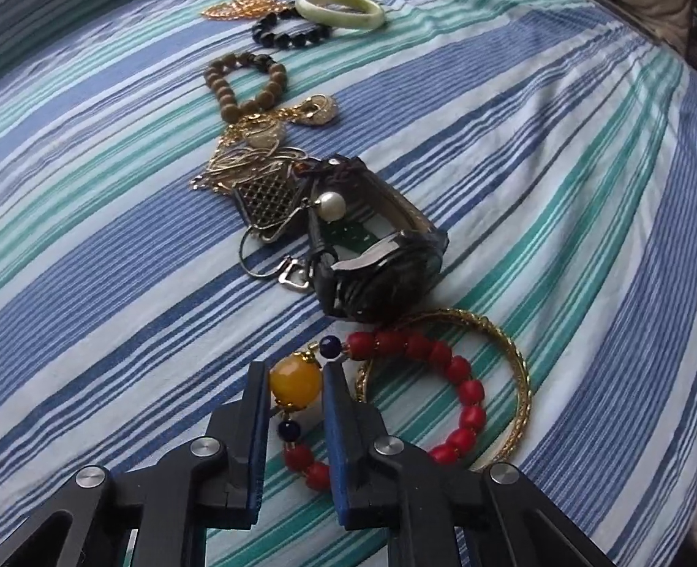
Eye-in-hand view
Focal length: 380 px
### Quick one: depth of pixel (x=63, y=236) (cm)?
Around 15.7 cm.

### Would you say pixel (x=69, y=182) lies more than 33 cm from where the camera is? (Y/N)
N.

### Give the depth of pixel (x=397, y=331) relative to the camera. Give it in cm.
Around 13.5 cm.

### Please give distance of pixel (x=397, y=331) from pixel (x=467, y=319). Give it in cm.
Around 2.9 cm.

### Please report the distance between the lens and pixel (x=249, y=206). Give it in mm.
Around 157 mm.

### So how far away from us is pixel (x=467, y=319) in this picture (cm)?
Around 14.1 cm.

